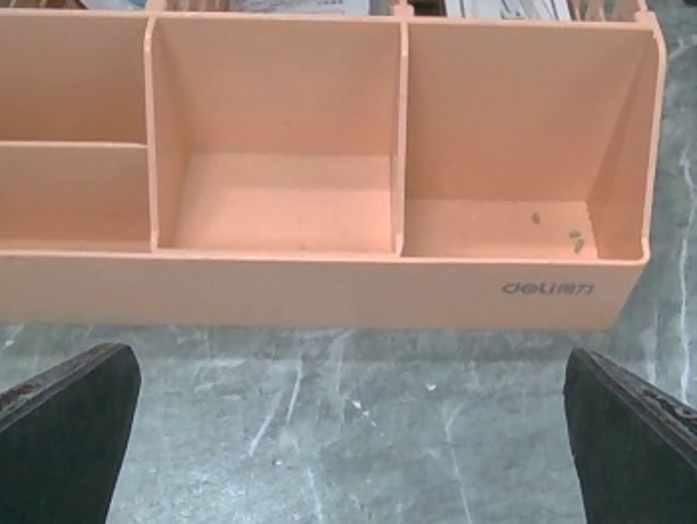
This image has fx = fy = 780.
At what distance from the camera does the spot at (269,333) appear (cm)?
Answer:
About 28.2 cm.
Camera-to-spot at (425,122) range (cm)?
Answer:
About 28.1 cm.
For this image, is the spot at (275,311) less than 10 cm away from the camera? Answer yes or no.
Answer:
No.
